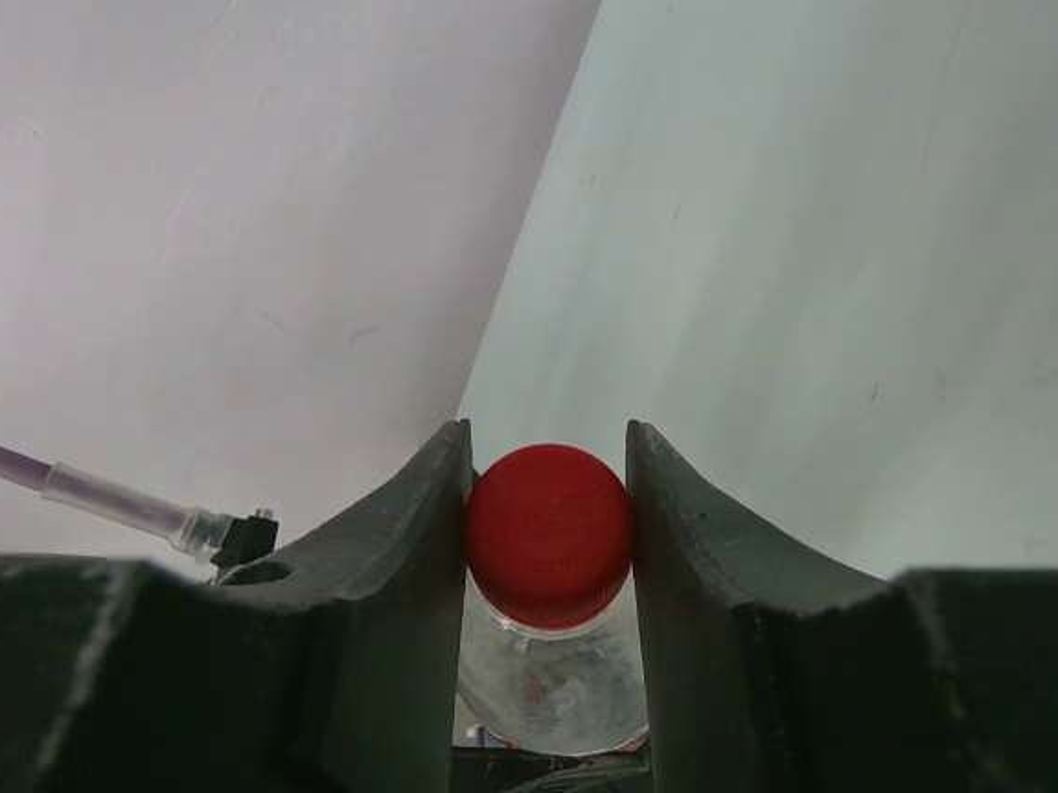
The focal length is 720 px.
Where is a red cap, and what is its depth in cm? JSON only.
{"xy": [551, 521], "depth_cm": 12.9}
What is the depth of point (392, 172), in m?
0.780
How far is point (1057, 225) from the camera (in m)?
0.357
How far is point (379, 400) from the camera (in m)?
0.857
